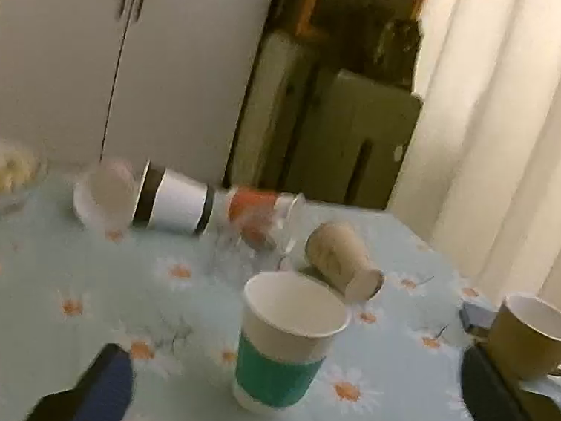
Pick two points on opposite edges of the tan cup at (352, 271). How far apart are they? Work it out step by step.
Physical size ≈ 10.2 cm
Endpoints: (317, 228), (372, 296)
Apparent size = √((372 - 317)² + (296 - 228)²) = 87 px
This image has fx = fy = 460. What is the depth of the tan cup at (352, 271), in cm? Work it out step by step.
Depth = focal length · physical size / apparent size = 460 · 10.2 / 87 = 53.9 cm
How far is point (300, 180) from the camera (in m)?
1.433
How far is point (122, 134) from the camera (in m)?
1.603
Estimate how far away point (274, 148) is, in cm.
154.4
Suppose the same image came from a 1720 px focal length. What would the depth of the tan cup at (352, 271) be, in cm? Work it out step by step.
Depth = focal length · physical size / apparent size = 1720 · 10.2 / 87 = 201.7 cm
